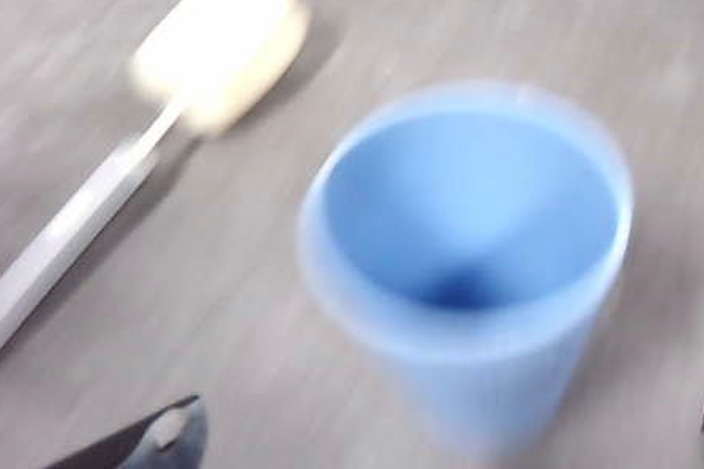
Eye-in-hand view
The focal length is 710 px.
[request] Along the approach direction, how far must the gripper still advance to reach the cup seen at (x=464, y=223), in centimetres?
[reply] around 10 cm
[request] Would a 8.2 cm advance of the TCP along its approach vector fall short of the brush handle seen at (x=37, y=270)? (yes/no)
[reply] yes
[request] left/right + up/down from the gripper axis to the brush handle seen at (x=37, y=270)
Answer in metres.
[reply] 0.18 m left; 0.04 m down
